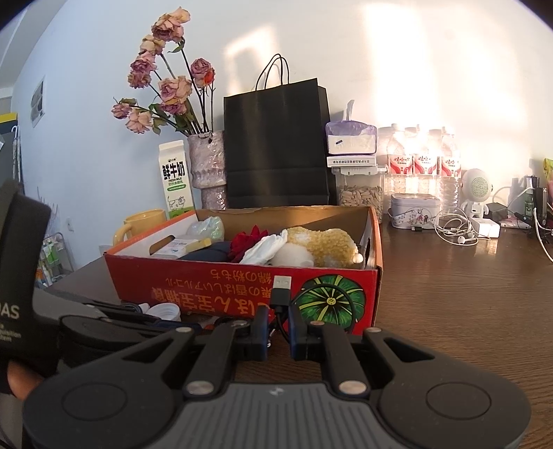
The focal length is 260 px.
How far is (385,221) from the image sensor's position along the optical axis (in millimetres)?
536

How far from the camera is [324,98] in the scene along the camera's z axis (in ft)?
1.779

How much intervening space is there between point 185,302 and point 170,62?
2.764 feet

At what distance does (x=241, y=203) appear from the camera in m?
0.647

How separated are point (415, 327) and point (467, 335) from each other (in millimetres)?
56

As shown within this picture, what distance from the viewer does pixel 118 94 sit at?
85.6 cm

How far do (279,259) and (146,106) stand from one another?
89.0 centimetres

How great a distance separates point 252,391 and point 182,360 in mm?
29

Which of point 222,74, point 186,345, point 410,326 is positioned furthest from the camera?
point 222,74

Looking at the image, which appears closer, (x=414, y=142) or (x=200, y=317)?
(x=200, y=317)

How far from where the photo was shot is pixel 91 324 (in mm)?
111

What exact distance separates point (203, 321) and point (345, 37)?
701 mm

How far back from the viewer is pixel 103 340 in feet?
0.311

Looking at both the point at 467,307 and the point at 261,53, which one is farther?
the point at 261,53

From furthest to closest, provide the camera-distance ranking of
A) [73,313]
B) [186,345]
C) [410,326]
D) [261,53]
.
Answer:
[261,53], [410,326], [73,313], [186,345]

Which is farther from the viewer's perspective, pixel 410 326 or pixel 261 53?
pixel 261 53

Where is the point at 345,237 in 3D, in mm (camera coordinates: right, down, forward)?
(85, 16, 312)

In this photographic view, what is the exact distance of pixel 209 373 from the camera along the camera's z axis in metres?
0.057

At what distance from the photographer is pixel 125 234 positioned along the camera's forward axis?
1.441 ft

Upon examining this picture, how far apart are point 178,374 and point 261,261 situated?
7.43 inches

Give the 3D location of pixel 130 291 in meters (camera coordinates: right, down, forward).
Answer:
(-0.187, 0.082, 0.286)

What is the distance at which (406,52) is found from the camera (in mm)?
485

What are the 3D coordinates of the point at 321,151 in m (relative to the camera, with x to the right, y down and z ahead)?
(0.093, -0.154, 0.530)
